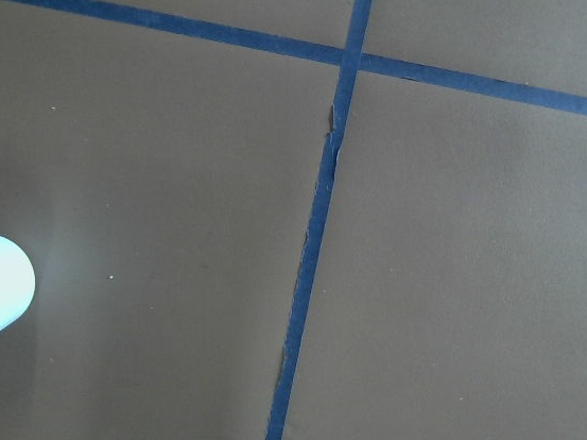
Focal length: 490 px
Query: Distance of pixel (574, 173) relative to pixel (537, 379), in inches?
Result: ~5.0 in
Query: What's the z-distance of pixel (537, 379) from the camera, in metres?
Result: ~0.295 m
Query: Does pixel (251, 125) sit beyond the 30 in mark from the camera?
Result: No
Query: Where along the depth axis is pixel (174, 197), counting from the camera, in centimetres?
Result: ~29.8 cm
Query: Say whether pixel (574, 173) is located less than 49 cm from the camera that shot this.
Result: Yes
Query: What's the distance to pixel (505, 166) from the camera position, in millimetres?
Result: ~289 mm
